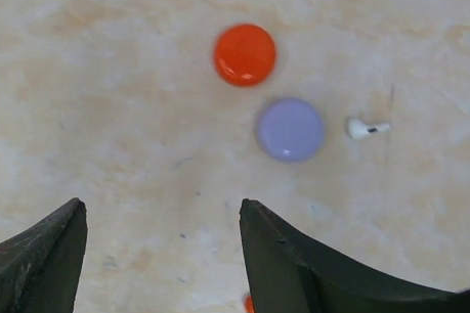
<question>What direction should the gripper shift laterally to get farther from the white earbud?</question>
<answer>left</answer>
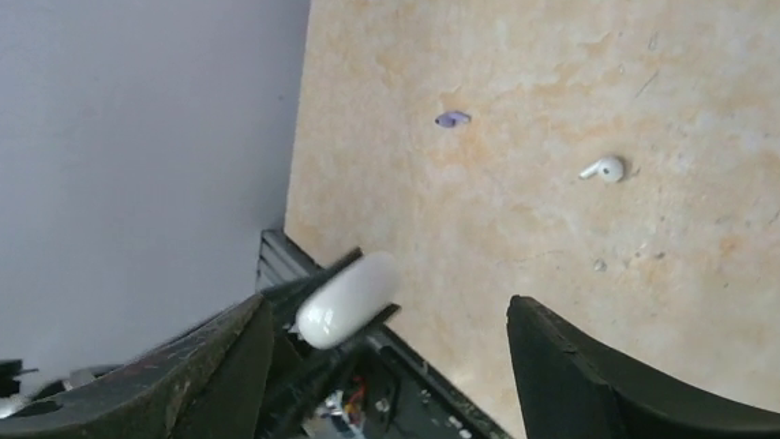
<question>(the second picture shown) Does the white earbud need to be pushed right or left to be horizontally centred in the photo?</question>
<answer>left</answer>
